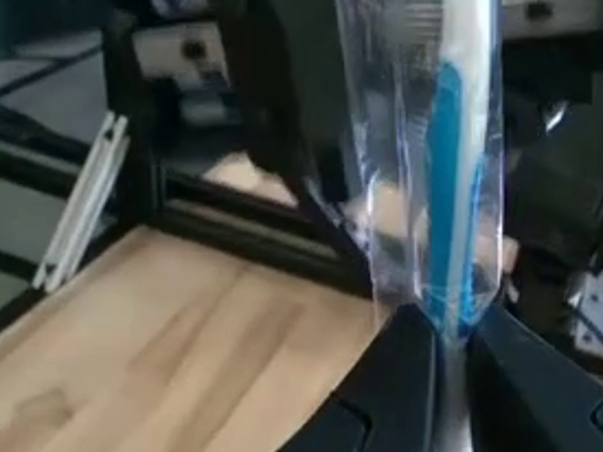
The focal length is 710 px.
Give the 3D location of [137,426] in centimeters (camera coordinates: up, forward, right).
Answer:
(-12.9, 47.8, -10.4)

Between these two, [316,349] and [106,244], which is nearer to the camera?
[316,349]

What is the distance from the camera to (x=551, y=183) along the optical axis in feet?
1.540

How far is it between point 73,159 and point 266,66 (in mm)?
593

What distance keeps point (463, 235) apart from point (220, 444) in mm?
402

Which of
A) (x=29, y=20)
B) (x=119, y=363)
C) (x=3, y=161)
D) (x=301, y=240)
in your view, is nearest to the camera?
(x=119, y=363)

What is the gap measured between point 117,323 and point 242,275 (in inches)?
4.20

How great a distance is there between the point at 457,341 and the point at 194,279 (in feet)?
1.700

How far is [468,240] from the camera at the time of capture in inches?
3.81

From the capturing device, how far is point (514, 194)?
48.4cm

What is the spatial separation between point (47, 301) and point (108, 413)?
0.129m

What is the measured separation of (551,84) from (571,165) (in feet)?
0.994

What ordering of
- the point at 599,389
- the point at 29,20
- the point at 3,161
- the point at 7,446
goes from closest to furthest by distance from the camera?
the point at 599,389
the point at 7,446
the point at 3,161
the point at 29,20

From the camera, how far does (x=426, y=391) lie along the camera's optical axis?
3.00 inches

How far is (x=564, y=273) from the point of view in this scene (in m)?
0.502

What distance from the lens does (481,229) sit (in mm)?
97

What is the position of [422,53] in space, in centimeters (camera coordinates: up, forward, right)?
(2.2, 9.1, 1.6)

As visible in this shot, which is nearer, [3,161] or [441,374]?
[441,374]

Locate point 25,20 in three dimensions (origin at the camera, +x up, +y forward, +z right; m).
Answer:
(0.827, 3.025, -1.097)

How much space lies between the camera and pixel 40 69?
301.1cm

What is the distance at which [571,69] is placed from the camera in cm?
17.7

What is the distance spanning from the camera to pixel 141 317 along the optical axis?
0.564 meters
